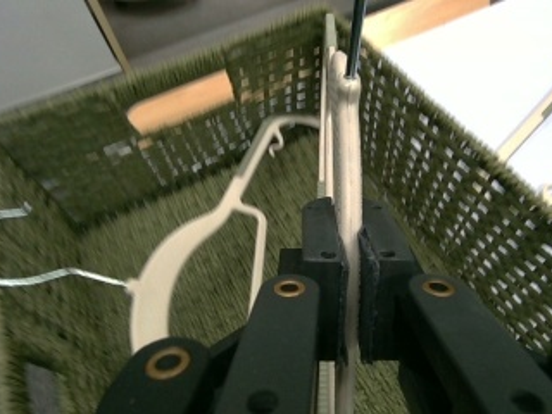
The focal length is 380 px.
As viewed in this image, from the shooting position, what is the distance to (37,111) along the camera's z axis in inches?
9.78

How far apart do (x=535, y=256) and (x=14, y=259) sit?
28.0 centimetres

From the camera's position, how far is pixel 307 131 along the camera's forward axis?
0.37 m

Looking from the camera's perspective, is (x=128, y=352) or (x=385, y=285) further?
(x=128, y=352)

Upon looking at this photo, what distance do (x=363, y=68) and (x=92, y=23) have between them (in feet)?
4.04

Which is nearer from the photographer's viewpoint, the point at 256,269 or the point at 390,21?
the point at 256,269

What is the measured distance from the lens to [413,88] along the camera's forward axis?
22.9 cm

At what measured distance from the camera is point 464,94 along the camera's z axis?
393mm

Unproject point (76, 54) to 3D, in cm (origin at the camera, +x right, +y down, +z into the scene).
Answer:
(-64.7, -49.9, 126.2)

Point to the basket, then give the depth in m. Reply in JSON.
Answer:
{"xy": [394, 156], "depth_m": 0.285}

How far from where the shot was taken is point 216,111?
0.31 m

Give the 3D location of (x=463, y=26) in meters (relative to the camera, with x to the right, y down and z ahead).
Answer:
(0.240, -0.231, 0.461)

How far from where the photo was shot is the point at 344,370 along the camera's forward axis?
0.09 meters

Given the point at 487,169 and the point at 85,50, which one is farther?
the point at 85,50

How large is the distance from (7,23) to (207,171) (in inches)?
44.94

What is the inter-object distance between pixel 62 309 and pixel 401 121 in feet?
0.82

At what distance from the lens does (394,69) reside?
0.787ft

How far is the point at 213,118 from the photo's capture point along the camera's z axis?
31.5cm
